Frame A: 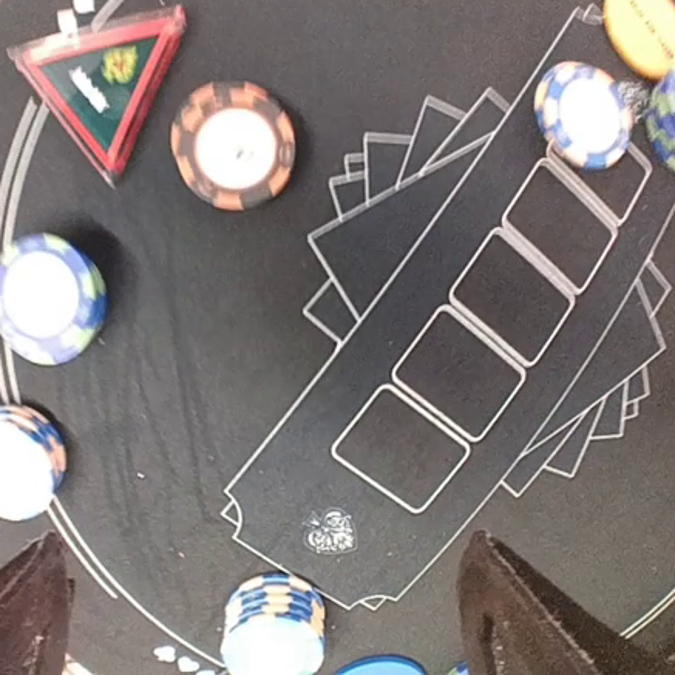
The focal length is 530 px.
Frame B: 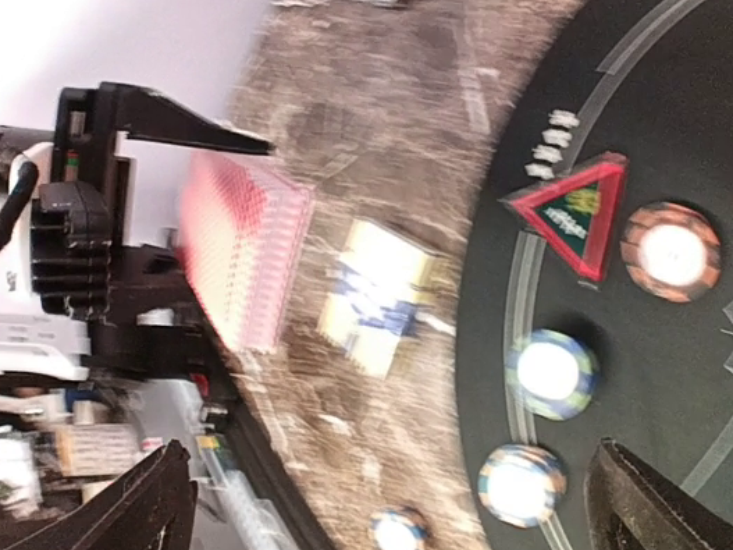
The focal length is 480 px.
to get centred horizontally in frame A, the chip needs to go right.
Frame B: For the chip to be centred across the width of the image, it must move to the left.
